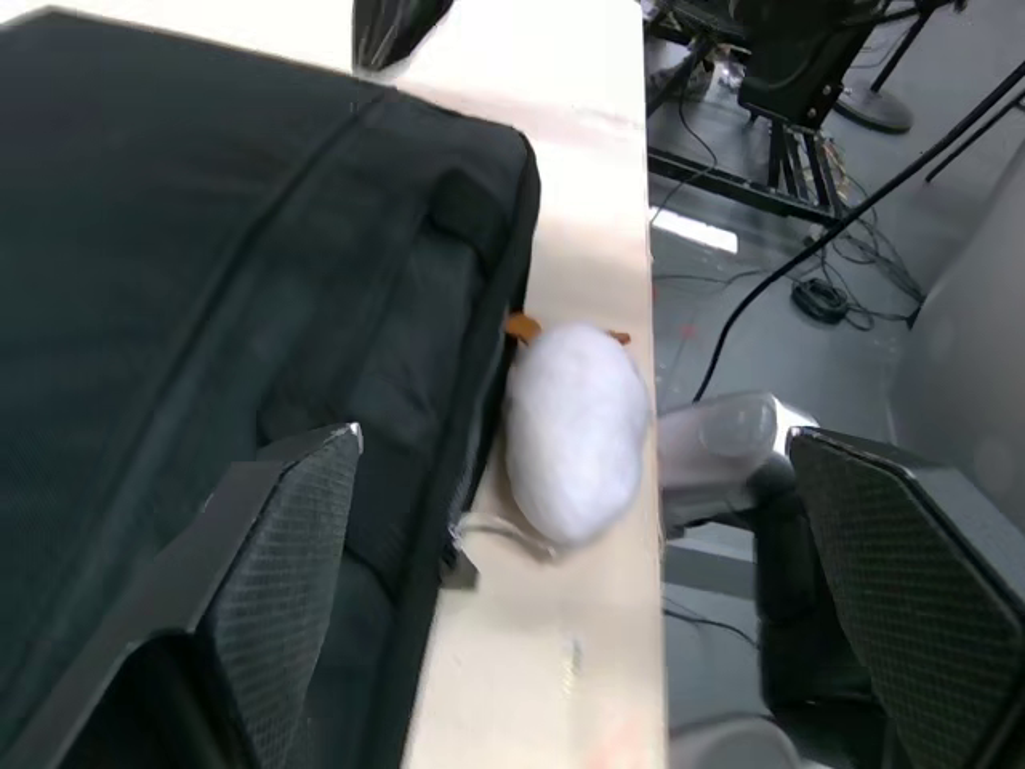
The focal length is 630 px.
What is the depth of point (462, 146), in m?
0.318
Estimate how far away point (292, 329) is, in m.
0.214
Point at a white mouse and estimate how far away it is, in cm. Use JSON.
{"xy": [578, 412], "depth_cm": 24.2}
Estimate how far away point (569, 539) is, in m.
0.230
